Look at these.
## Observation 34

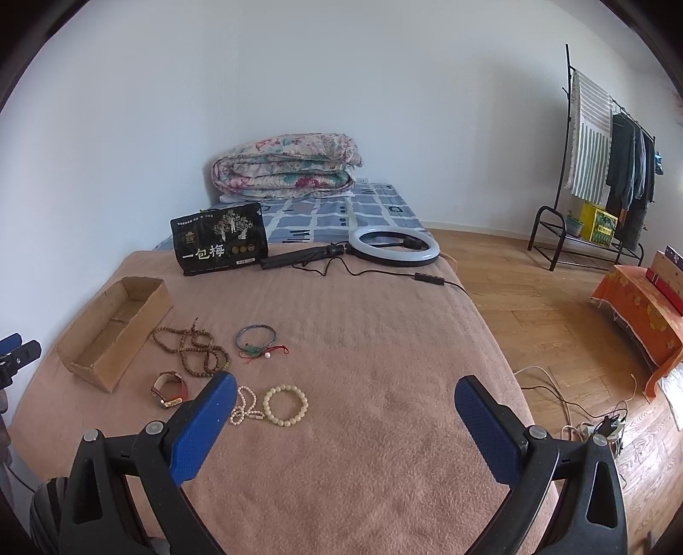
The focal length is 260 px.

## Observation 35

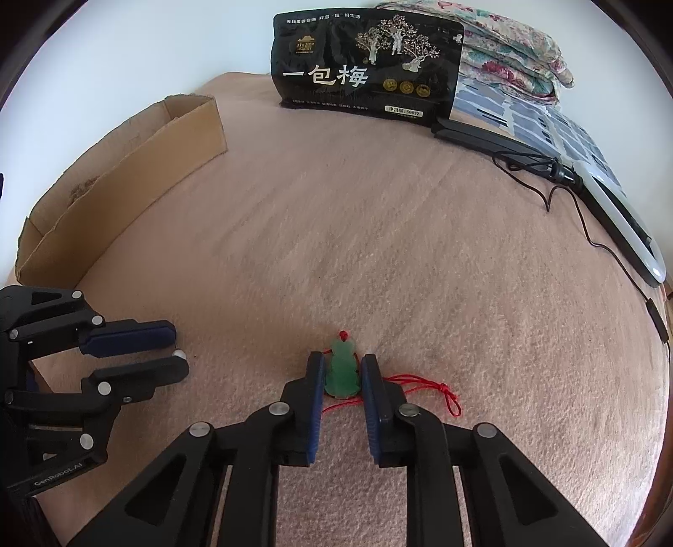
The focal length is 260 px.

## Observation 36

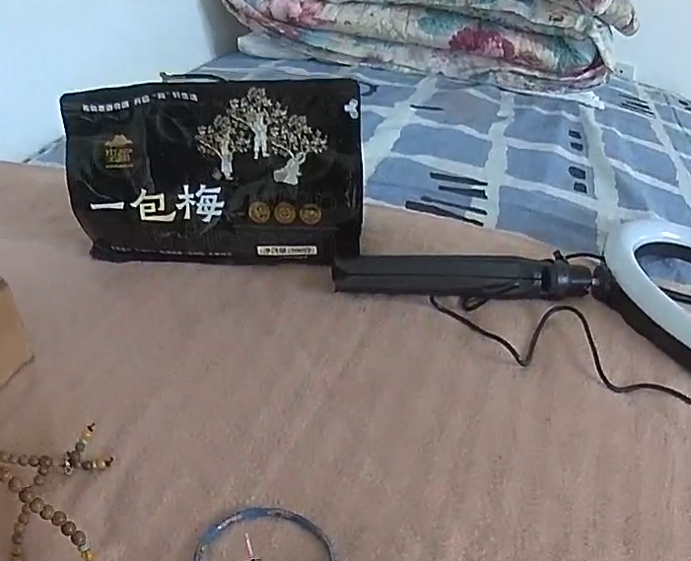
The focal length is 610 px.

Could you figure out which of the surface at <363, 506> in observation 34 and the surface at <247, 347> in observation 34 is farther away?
Of the surface at <363, 506> in observation 34 and the surface at <247, 347> in observation 34, the one sitting further away is the surface at <247, 347> in observation 34.
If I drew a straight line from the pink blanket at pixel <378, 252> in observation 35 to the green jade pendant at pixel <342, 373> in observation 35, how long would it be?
Straight-line distance, the pink blanket at pixel <378, 252> in observation 35 to the green jade pendant at pixel <342, 373> in observation 35: 7.8cm.
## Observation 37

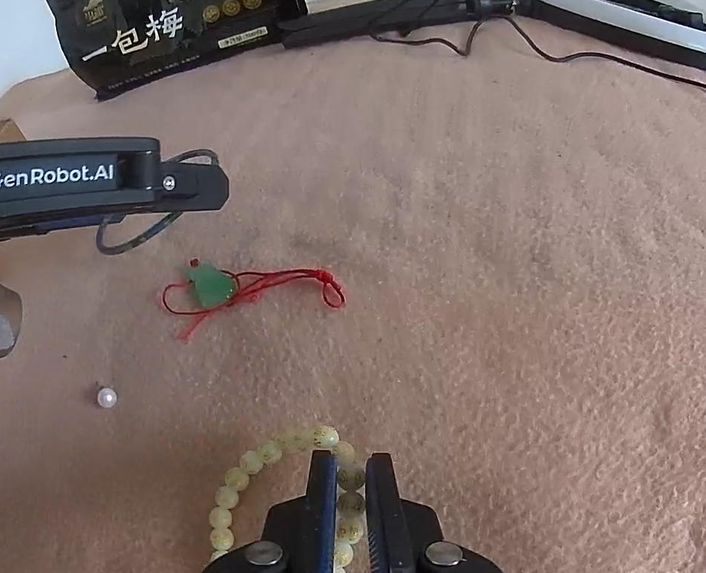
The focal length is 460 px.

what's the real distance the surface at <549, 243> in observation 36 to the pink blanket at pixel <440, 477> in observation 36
The actual distance between the surface at <549, 243> in observation 36 and the pink blanket at pixel <440, 477> in observation 36 is close to 32.9cm.
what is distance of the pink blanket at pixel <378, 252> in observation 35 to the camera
From the lens, the pink blanket at pixel <378, 252> in observation 35 is about 15.8cm away.
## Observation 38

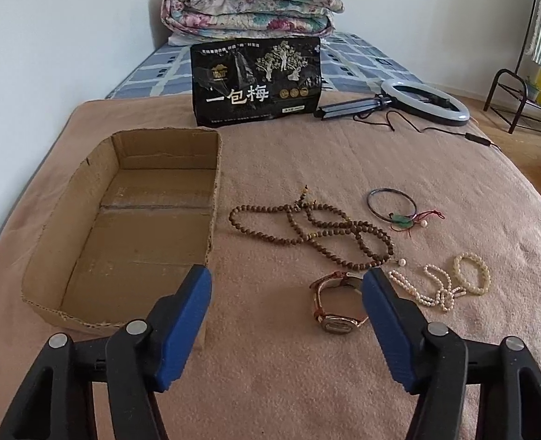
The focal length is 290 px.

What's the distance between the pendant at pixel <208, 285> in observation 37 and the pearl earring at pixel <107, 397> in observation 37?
The vector from the pendant at pixel <208, 285> in observation 37 to the pearl earring at pixel <107, 397> in observation 37 has a length of 6.6cm.
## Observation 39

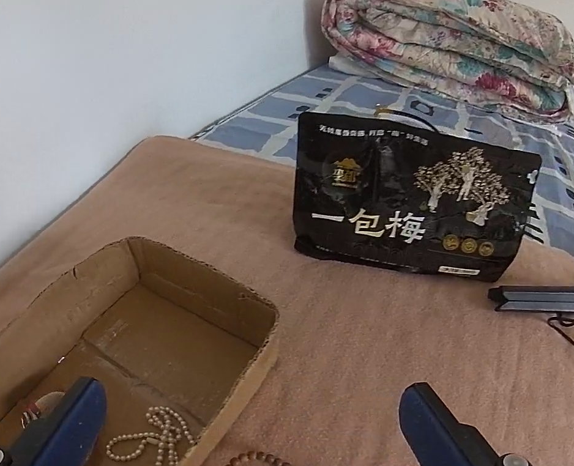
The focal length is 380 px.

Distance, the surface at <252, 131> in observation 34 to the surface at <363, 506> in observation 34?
The actual distance between the surface at <252, 131> in observation 34 and the surface at <363, 506> in observation 34 is close to 185.2cm.
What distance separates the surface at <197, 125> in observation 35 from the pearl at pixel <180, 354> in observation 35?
The distance of the surface at <197, 125> in observation 35 from the pearl at pixel <180, 354> in observation 35 is about 20.2cm.
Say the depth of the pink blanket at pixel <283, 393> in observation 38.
Looking through the camera, the pink blanket at pixel <283, 393> in observation 38 is about 20.4cm away.
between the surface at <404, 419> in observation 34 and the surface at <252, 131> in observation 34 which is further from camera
Of the surface at <404, 419> in observation 34 and the surface at <252, 131> in observation 34, the camera is farther from the surface at <252, 131> in observation 34.
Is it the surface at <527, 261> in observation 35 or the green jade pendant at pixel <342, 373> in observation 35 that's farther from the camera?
Seen from the camera, of the surface at <527, 261> in observation 35 and the green jade pendant at pixel <342, 373> in observation 35 the further one is the surface at <527, 261> in observation 35.
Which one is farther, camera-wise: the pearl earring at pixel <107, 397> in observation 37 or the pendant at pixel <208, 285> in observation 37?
Ranking the pearl earring at pixel <107, 397> in observation 37 and the pendant at pixel <208, 285> in observation 37 by depth, the farther comes out as the pendant.
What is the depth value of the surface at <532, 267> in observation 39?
The surface at <532, 267> in observation 39 sits 38.7cm from the camera.
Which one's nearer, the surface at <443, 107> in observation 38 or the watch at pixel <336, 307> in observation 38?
Checking the surface at <443, 107> in observation 38 against the watch at pixel <336, 307> in observation 38, the one with less depth is the watch at pixel <336, 307> in observation 38.
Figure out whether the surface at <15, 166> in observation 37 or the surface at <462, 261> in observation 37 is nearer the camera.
When the surface at <462, 261> in observation 37 and the surface at <15, 166> in observation 37 are compared by distance to the camera, the closer is the surface at <15, 166> in observation 37.
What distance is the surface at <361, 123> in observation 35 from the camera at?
Looking through the camera, the surface at <361, 123> in observation 35 is about 25.5cm away.
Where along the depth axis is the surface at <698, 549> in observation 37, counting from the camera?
The surface at <698, 549> in observation 37 lies at roughly 9.8cm from the camera.
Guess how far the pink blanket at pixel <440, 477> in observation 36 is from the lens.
Judging by eye, the pink blanket at pixel <440, 477> in observation 36 is 32.1cm from the camera.
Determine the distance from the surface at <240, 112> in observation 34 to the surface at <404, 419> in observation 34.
The straight-line distance between the surface at <240, 112> in observation 34 and the surface at <404, 419> in observation 34 is 184.4cm.
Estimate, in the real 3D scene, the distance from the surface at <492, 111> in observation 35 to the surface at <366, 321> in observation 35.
The direct distance between the surface at <492, 111> in observation 35 and the surface at <366, 321> in observation 35 works out to 56.8cm.
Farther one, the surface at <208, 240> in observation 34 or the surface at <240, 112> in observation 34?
Between the surface at <208, 240> in observation 34 and the surface at <240, 112> in observation 34, the object deeper in the scene is the surface at <240, 112> in observation 34.
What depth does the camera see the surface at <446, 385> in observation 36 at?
The surface at <446, 385> in observation 36 is at a depth of 38.4cm.
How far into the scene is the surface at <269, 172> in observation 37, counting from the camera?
Looking through the camera, the surface at <269, 172> in observation 37 is about 24.5cm away.
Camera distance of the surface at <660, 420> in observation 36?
Looking through the camera, the surface at <660, 420> in observation 36 is about 37.0cm away.
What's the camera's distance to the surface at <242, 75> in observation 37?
From the lens, the surface at <242, 75> in observation 37 is about 34.8cm away.
